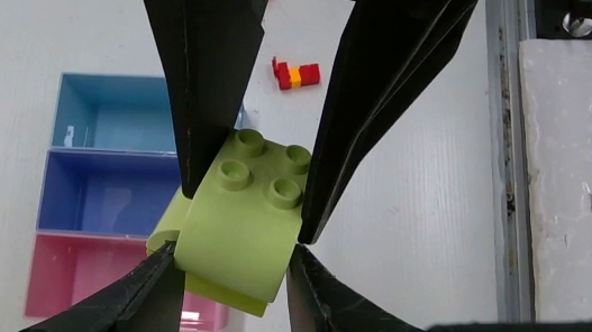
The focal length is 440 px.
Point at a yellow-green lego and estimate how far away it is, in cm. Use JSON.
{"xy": [236, 232], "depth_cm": 12.3}
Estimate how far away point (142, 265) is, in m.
0.120
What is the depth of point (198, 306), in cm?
42.4
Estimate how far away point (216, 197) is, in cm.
12.7
